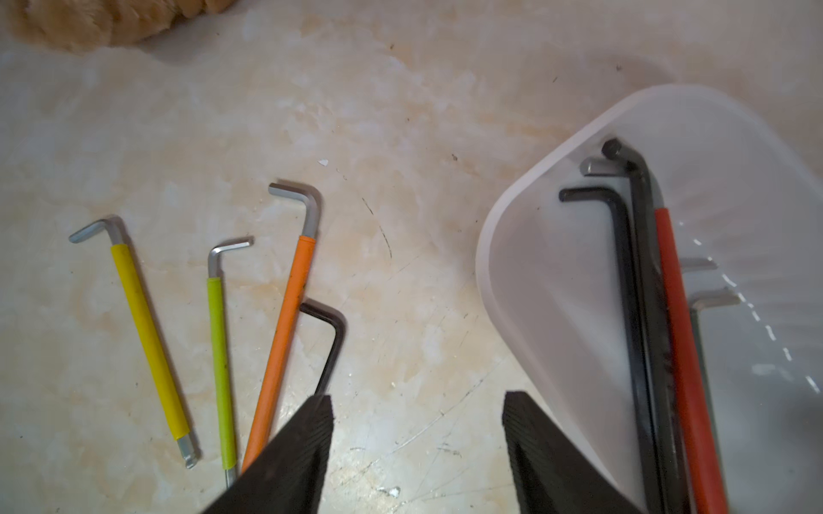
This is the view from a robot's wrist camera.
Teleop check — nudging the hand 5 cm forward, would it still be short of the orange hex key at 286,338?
yes
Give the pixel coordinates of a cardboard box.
no cardboard box in this image
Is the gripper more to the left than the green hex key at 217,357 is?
no
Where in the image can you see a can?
no can in view
